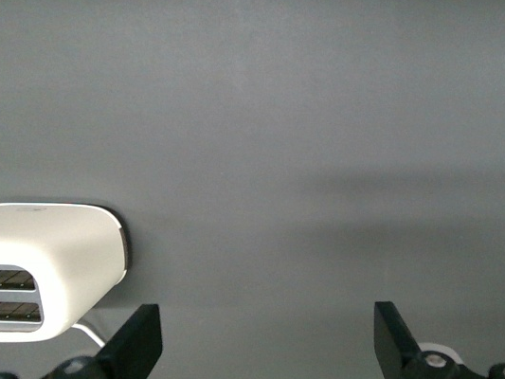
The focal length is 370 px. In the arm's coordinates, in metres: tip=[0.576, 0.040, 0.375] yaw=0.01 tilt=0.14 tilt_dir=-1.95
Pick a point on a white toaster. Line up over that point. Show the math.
White toaster: pixel (48, 264)
Where the gripper would land: (298, 174)
Offset right in the picture ≈ -0.284 m
Offset up in the picture ≈ -0.075 m
Picture right, in the arm's axes = (cos(yaw), sin(yaw)) = (cos(0.01), sin(0.01)) = (1.000, 0.010)
Picture up, in the arm's axes = (-sin(yaw), cos(yaw)) = (-0.010, 1.000)
Move = offset right · picture right + offset up · picture up = -0.284 · (1.000, 0.010) + (-0.075) · (-0.010, 1.000) = (-0.283, -0.078) m
Target = tip + move = (0.576, 0.040) + (-0.283, -0.078) = (0.293, -0.038) m
Length of the move = √((-0.283)² + (-0.078)²) = 0.294 m
Already lined up (within 0.02 m)? 0.294 ≥ 0.02, so no
